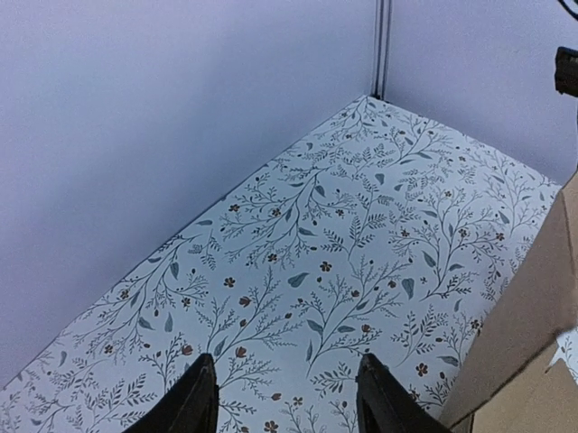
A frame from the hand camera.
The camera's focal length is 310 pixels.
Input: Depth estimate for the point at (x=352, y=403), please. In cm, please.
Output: 31.2 centimetres
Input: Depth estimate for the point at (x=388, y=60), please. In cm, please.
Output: 73.0 centimetres
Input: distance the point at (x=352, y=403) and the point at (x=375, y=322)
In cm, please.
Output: 11.3 centimetres
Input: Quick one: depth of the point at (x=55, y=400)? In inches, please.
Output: 12.1 inches
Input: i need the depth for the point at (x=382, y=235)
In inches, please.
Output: 18.5 inches
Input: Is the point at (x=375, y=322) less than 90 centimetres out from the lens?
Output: yes
